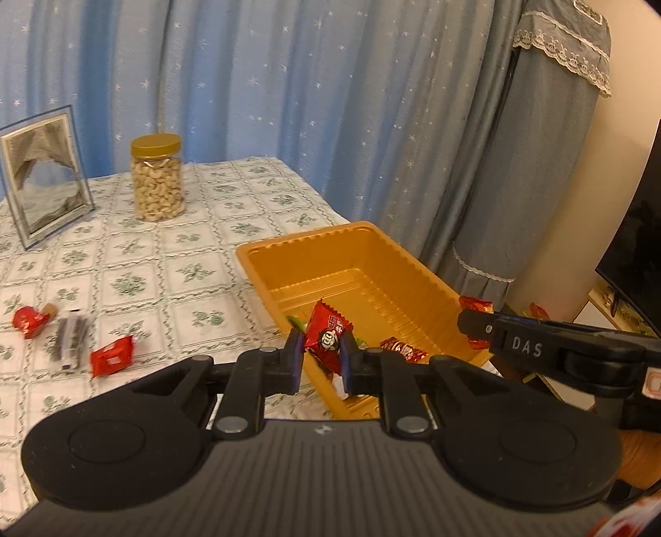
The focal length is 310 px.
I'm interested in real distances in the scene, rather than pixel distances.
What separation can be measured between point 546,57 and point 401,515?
126.8cm

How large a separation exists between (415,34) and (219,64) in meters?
0.644

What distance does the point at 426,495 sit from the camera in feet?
0.130

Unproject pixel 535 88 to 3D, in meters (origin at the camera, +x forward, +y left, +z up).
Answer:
(0.776, -0.763, 0.618)

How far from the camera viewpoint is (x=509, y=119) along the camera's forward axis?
0.934m

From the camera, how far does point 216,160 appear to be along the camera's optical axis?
2.633 ft

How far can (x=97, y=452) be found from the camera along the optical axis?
41 millimetres

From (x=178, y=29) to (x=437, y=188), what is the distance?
1120mm

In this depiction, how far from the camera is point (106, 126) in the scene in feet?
1.910

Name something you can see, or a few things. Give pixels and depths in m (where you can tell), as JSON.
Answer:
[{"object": "orange tray", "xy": [413, 264], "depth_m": 0.390}, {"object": "red snack packet", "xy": [326, 336], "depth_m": 0.147}, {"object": "dark screen", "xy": [636, 256]}, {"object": "dark packet", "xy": [73, 338], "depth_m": 0.252}]

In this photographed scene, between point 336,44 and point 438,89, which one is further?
point 438,89

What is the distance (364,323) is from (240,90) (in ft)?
2.196

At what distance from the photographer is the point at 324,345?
0.145 meters

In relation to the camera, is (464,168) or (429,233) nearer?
(464,168)

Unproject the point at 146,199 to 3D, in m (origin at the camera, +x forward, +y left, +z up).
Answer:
(0.465, 0.304, 0.107)

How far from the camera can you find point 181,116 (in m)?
0.671

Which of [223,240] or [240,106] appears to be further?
[240,106]

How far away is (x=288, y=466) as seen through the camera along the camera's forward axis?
0.049 meters
